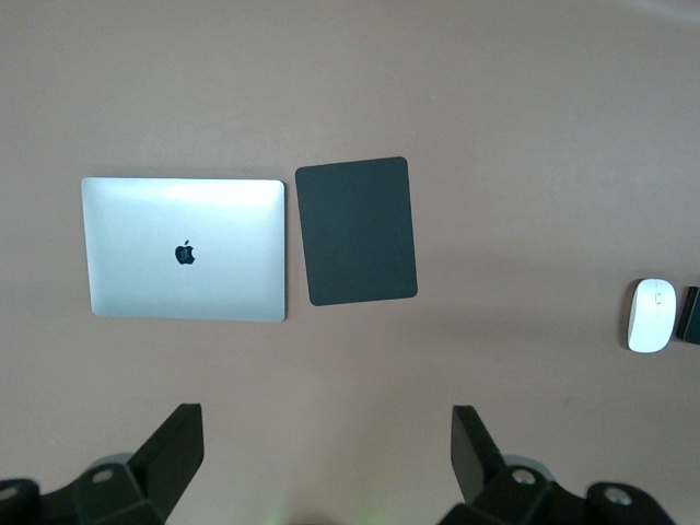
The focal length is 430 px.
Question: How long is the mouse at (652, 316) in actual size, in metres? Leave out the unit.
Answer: 0.11

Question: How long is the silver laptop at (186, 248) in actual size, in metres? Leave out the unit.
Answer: 0.30

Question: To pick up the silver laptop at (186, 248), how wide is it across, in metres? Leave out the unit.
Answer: 0.21

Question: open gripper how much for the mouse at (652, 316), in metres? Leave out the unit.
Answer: 0.06

